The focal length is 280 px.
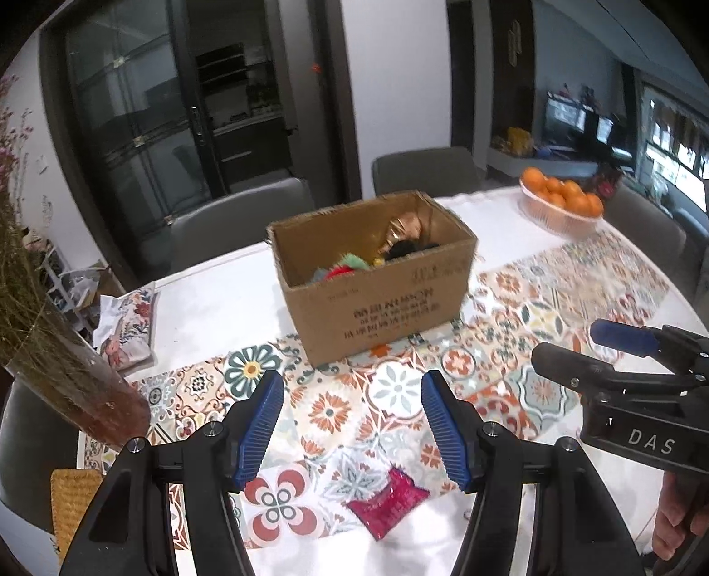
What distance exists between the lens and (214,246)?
0.608 m

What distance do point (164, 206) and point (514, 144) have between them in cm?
290.3

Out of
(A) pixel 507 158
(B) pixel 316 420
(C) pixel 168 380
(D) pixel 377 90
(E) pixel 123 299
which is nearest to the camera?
(B) pixel 316 420

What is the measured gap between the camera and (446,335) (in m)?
0.392

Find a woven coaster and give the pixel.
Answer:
(70,500)

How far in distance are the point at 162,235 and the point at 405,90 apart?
1.580m

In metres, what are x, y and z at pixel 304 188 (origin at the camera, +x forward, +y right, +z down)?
(0.623, -0.117, -0.235)

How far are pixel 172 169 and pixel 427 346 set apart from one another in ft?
4.907

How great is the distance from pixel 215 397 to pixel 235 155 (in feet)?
10.365

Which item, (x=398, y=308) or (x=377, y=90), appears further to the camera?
(x=377, y=90)

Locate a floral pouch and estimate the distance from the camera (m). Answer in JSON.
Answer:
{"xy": [129, 327], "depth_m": 0.389}

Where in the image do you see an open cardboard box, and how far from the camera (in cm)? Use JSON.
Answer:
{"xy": [378, 300], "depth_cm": 31.6}

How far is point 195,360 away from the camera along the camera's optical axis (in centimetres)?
39.3

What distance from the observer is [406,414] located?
311 mm

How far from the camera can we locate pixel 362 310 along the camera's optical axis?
12.59 inches

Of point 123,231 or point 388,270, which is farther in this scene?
point 123,231

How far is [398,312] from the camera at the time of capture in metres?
0.345

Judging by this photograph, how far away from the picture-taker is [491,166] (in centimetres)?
246.1

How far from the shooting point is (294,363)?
38.0cm

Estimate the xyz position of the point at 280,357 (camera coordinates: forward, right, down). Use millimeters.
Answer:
(391, -109, 101)
